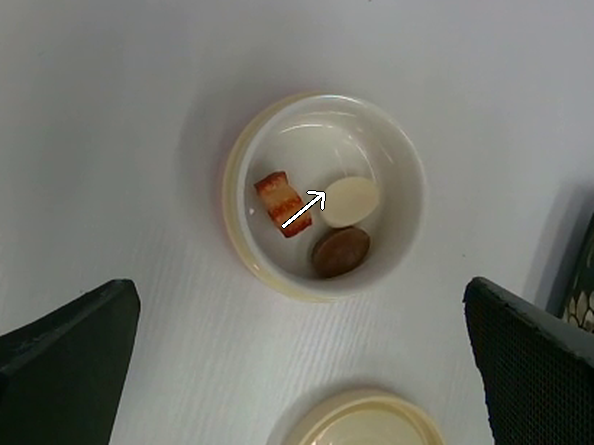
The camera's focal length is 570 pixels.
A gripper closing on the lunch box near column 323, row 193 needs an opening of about 114 millimeters.
